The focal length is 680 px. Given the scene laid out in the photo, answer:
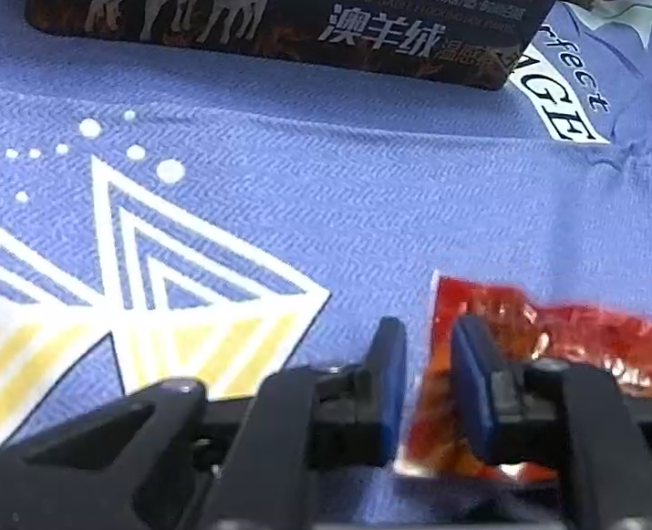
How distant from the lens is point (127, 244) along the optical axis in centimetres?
16.2

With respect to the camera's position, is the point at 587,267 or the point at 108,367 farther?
the point at 587,267

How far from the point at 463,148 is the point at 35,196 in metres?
0.147

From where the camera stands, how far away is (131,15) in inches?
8.16

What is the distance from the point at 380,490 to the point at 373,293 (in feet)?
0.192

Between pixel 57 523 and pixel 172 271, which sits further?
pixel 172 271

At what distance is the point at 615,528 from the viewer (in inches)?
2.41

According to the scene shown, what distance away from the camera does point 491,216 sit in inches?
8.72

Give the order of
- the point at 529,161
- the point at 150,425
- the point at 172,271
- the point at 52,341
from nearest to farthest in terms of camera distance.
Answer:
the point at 150,425 → the point at 52,341 → the point at 172,271 → the point at 529,161

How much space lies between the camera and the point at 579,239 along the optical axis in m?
0.233

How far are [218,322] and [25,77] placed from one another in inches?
3.70

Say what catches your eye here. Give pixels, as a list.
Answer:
- red snack packet [605, 344]

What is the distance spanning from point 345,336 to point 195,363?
4.0 cm

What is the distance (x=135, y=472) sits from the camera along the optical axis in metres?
0.078

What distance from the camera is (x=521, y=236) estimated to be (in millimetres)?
221

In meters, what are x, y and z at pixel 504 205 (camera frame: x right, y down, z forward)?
(0.061, -0.020, 0.228)

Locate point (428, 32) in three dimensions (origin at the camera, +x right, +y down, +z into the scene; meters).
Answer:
(0.039, -0.090, 0.252)

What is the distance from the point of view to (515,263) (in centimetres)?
21.3
